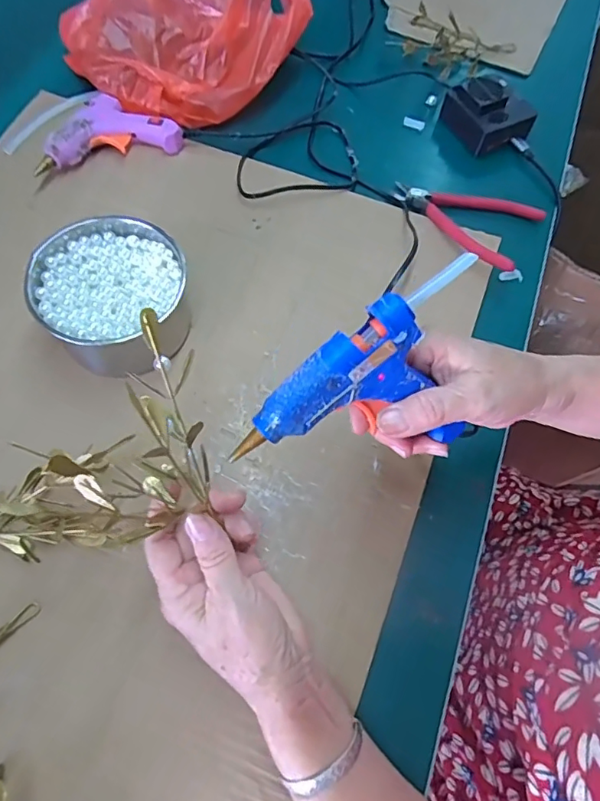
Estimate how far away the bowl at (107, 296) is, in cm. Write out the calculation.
Edges: (24, 296), (185, 296)
Real span ≈ 13.5 cm
Apparent span = 185 - 24 = 161 px
Focal length ≈ 520 px
Depth = focal length · real span / apparent span = 520 · 13.5 / 161 = 43.6 cm
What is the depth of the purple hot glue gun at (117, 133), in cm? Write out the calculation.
Edges: (44, 151), (182, 130)
Real span ≈ 14.1 cm
Apparent span = √((182 - 44)² + (151 - 130)²) = 140 px
Depth = focal length · real span / apparent span = 520 · 14.1 / 140 = 52.4 cm
